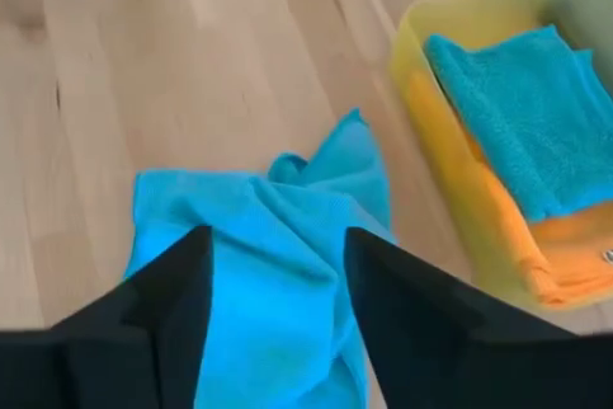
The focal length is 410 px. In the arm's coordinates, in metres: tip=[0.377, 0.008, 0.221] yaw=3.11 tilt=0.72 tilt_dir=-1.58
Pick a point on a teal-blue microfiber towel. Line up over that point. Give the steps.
Teal-blue microfiber towel: pixel (260, 257)
Where the gripper would land: (272, 300)
Error right in the image ≈ -0.007 m
Error up in the image ≈ 0.028 m
Image right, in the arm's axes = (cos(yaw), sin(yaw)) = (cos(3.11), sin(3.11)) = (-1.000, 0.032)
Image up, in the arm's axes = (-sin(yaw), cos(yaw)) = (-0.032, -1.000)
Move = error right * image right + error up * image up = -0.007 * (-1.000, 0.032) + 0.028 * (-0.032, -1.000) = (0.006, -0.028) m
Target = tip + move = (0.377, 0.008) + (0.006, -0.028) = (0.383, -0.020) m
Distance to move = sqrt(0.006^2 + (-0.028)^2) = 0.029 m
Lined up to begin with (within 0.02 m)? 0.029 >= 0.02, so no
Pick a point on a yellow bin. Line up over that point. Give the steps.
Yellow bin: pixel (414, 40)
Where the gripper would land: (272, 300)
Error right in the image ≈ 0.121 m
Error up in the image ≈ 0.206 m
Image right, in the arm's axes = (cos(yaw), sin(yaw)) = (cos(3.11), sin(3.11)) = (-1.000, 0.032)
Image up, in the arm's axes = (-sin(yaw), cos(yaw)) = (-0.032, -1.000)
Move = error right * image right + error up * image up = 0.121 * (-1.000, 0.032) + 0.206 * (-0.032, -1.000) = (-0.128, -0.202) m
Target = tip + move = (0.377, 0.008) + (-0.128, -0.202) = (0.249, -0.194) m
Distance to move = sqrt((-0.128)^2 + (-0.202)^2) = 0.239 m
Lined up to begin with (within 0.02 m)? 0.239 >= 0.02, so no
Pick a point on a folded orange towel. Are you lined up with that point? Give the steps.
Folded orange towel: pixel (576, 257)
Where the gripper would land: (272, 300)
Error right in the image ≈ 0.210 m
Error up in the image ≈ 0.028 m
Image right, in the arm's axes = (cos(yaw), sin(yaw)) = (cos(3.11), sin(3.11)) = (-1.000, 0.032)
Image up, in the arm's axes = (-sin(yaw), cos(yaw)) = (-0.032, -1.000)
Move = error right * image right + error up * image up = 0.210 * (-1.000, 0.032) + 0.028 * (-0.032, -1.000) = (-0.211, -0.021) m
Target = tip + move = (0.377, 0.008) + (-0.211, -0.021) = (0.166, -0.013) m
Distance to move = sqrt((-0.211)^2 + (-0.021)^2) = 0.212 m
Lined up (within 0.02 m)? 0.212 >= 0.02, so no
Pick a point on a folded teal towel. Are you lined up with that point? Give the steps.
Folded teal towel: pixel (540, 117)
Where the gripper would land: (272, 300)
Error right in the image ≈ 0.217 m
Error up in the image ≈ 0.140 m
Image right, in the arm's axes = (cos(yaw), sin(yaw)) = (cos(3.11), sin(3.11)) = (-1.000, 0.032)
Image up, in the arm's axes = (-sin(yaw), cos(yaw)) = (-0.032, -1.000)
Move = error right * image right + error up * image up = 0.217 * (-1.000, 0.032) + 0.140 * (-0.032, -1.000) = (-0.221, -0.133) m
Target = tip + move = (0.377, 0.008) + (-0.221, -0.133) = (0.156, -0.125) m
Distance to move = sqrt((-0.221)^2 + (-0.133)^2) = 0.258 m
Lined up (within 0.02 m)? 0.258 >= 0.02, so no
